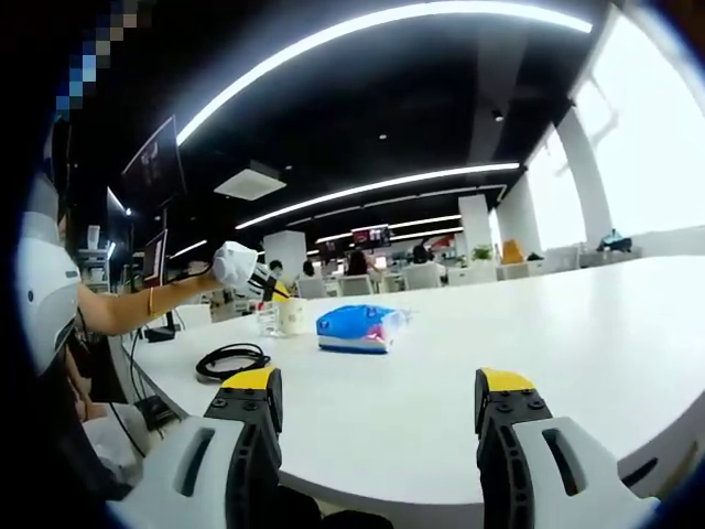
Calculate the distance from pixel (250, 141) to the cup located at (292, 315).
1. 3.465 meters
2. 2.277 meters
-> 1.
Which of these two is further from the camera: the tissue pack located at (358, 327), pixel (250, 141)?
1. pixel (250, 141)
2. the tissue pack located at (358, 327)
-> 1.
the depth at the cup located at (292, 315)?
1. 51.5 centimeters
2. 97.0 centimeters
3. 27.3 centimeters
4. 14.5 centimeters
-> 1.
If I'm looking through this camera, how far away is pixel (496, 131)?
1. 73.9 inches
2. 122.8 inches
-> 2.
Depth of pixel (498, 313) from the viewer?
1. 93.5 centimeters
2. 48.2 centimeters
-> 2.
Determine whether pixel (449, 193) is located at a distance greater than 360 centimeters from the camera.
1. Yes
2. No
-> 1.
